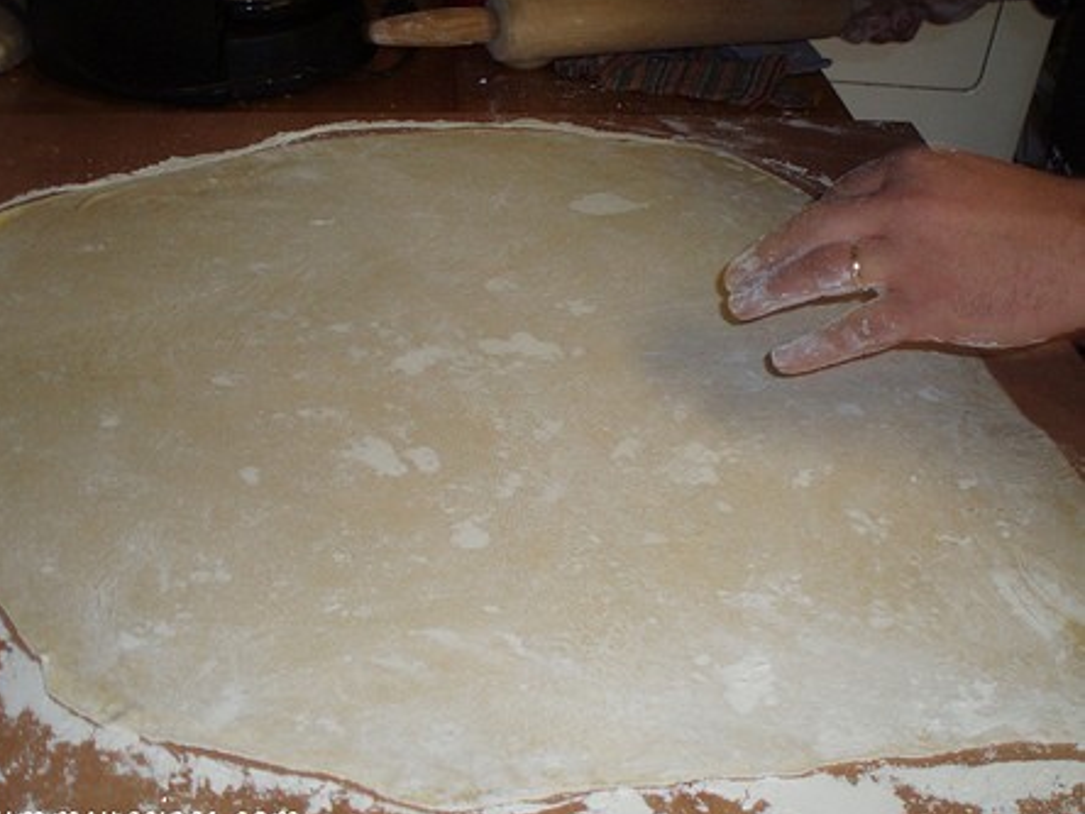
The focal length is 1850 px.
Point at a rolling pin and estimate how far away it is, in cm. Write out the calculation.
Location: (629, 18)
Opposite edges: (370, 33), (844, 3)
Apparent size = √((844 - 370)² + (33 - 3)²) = 475 px
True size ≈ 35.1 cm
Depth = focal length × true size / apparent size = 1850 × 35.1 / 475 = 136.7 cm
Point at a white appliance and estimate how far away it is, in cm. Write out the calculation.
Location: (949, 77)
Opposite edges: (836, 89), (1039, 67)
Apparent size = √((1039 - 836)² + (89 - 67)²) = 204 px
True size ≈ 19.6 cm
Depth = focal length × true size / apparent size = 1850 × 19.6 / 204 = 177.7 cm
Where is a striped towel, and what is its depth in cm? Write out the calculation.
Location: (697, 72)
Opposite edges: (558, 74), (824, 64)
Apparent size = √((824 - 558)² + (74 - 64)²) = 266 px
True size ≈ 20.3 cm
Depth = focal length × true size / apparent size = 1850 × 20.3 / 266 = 141.2 cm
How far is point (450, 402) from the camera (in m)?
1.076
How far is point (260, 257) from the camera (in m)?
1.174
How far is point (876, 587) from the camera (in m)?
1.000
